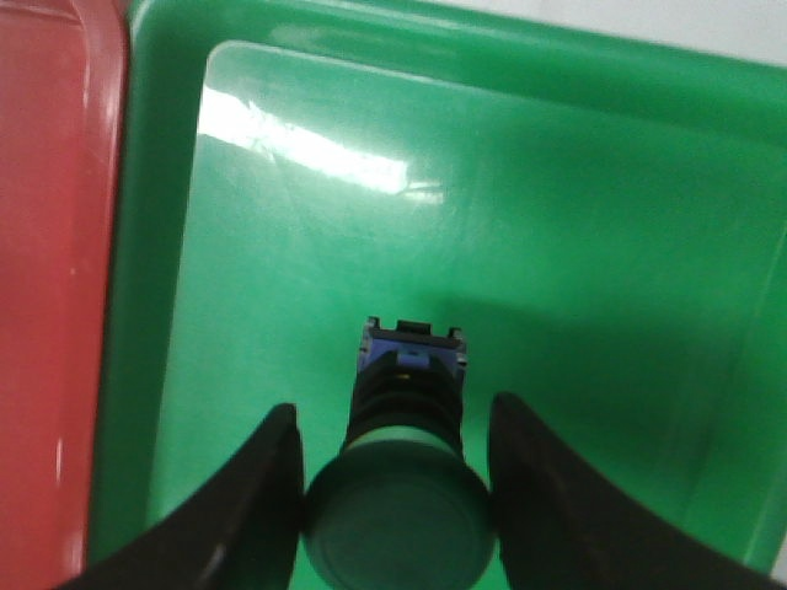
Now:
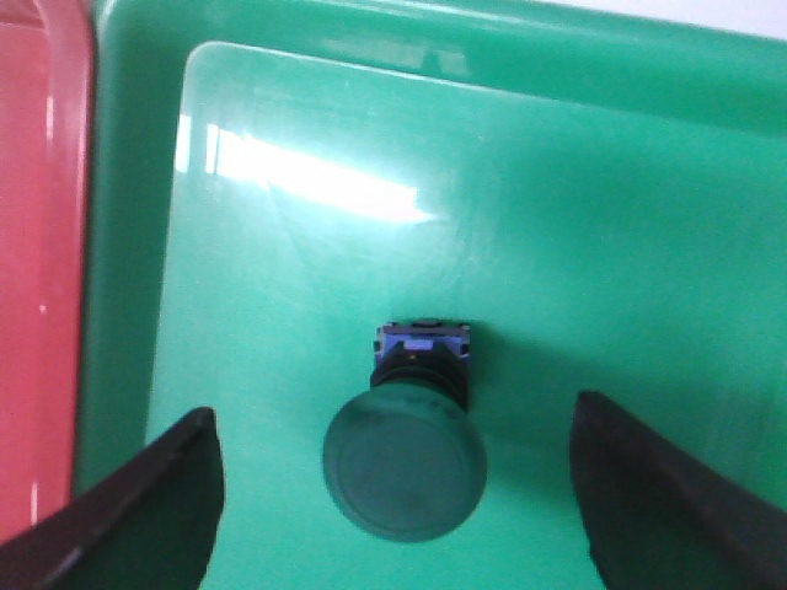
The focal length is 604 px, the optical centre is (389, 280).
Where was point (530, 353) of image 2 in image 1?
[517, 329]
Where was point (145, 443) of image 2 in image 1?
[164, 405]
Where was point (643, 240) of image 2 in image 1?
[621, 229]
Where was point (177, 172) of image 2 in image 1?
[197, 156]
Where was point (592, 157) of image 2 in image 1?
[577, 154]
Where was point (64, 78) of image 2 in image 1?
[97, 70]
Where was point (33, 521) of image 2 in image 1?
[60, 475]
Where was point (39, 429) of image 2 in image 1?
[68, 391]
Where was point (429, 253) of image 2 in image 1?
[428, 238]
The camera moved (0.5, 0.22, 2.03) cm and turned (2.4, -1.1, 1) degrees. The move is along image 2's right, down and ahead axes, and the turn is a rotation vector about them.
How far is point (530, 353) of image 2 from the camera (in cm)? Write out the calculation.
Same point in image 1: (517, 329)
Lens distortion: small
Corrected for the turn = (517, 329) rotated by (-2.4, 1.1, -1) degrees = (531, 352)
Parallax in x = 531 - 530 = 1 px, too small to triangulate
Estimated depth ~ 20.5 cm
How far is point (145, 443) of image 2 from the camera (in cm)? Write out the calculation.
Same point in image 1: (164, 405)
Lens distortion: small
Corrected for the turn = (164, 405) rotated by (-2.4, 1.1, -1) degrees = (177, 435)
Parallax in x = 177 - 145 = 32 px
Pixels from centre = 177 - 389 = -212 px
Depth = (focal length * move right - pixels from centre * move ahead) / parallax = (604 * 0.5 - (-212) * 2.03) / 32 = (302 - (-430.36)) / 32 = 732.36 / 32 = 22.9 cm
